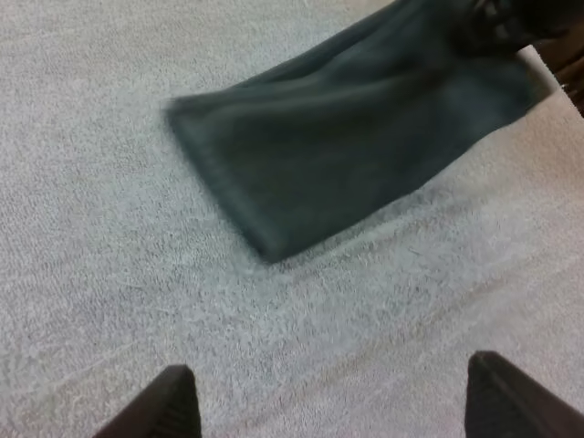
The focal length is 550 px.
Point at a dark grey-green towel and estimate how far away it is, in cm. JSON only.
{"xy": [311, 145], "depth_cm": 40.0}
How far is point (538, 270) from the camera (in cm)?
44.9
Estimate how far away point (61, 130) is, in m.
0.338
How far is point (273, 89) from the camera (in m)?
0.406
